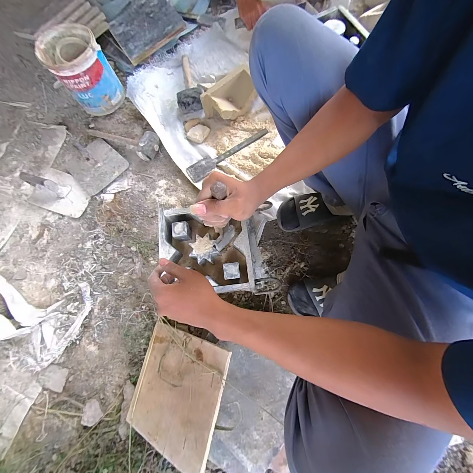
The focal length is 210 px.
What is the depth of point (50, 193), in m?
0.667
